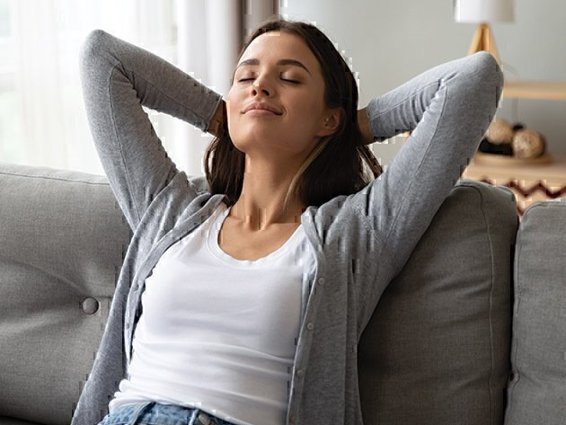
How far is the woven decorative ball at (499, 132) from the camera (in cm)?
333.4
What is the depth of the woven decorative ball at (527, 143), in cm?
330.7
